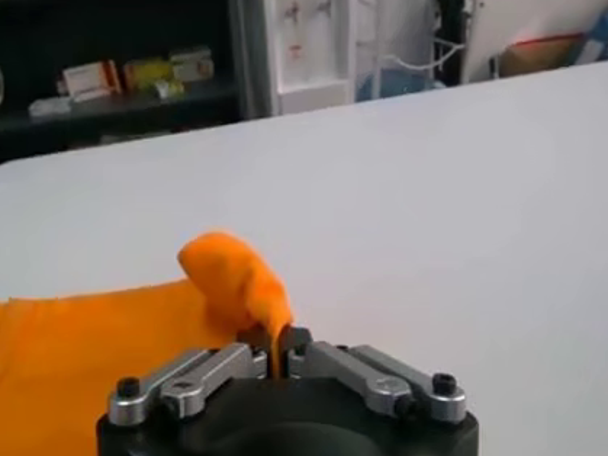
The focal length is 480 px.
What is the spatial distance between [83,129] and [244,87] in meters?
0.653

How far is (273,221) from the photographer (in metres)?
0.435

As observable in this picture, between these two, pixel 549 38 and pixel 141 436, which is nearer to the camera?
pixel 141 436

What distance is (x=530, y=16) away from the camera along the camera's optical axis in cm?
213.3

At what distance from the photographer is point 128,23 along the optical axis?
5.273 ft

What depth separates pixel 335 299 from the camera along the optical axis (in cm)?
35.7

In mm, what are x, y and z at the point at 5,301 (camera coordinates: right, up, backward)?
(-243, -60, -361)

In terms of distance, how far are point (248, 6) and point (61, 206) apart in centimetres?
124.4

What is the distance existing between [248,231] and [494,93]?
0.396 m

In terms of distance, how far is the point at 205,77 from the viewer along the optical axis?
1691 mm

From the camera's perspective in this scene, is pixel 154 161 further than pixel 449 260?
Yes

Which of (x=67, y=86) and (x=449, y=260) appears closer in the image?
(x=449, y=260)

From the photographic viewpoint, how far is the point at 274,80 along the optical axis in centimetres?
153.0

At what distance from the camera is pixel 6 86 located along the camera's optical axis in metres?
1.597

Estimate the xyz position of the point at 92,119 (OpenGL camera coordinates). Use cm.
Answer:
(-71.1, 36.2, -152.0)

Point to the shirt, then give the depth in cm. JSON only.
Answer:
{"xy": [71, 356], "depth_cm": 30.5}

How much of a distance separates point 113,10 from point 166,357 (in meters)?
1.626

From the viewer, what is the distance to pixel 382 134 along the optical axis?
0.559 m
